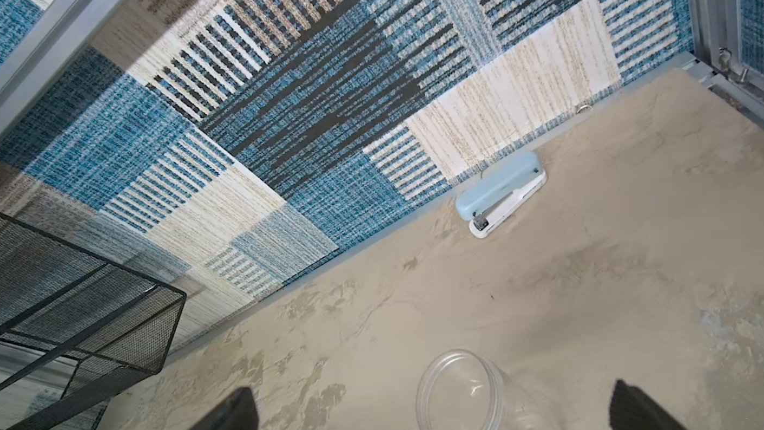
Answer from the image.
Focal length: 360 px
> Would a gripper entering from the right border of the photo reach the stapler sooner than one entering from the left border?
Yes.
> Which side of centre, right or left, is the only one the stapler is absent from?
Left.
